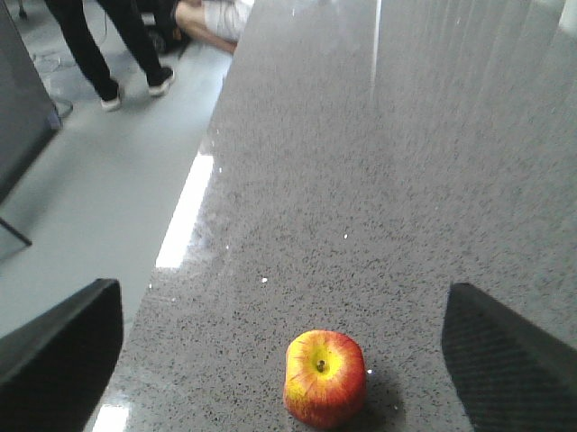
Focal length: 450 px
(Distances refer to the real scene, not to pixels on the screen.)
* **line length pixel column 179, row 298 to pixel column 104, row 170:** 178.4 cm
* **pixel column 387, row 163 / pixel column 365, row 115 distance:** 12.7 cm
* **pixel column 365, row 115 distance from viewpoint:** 71.4 cm
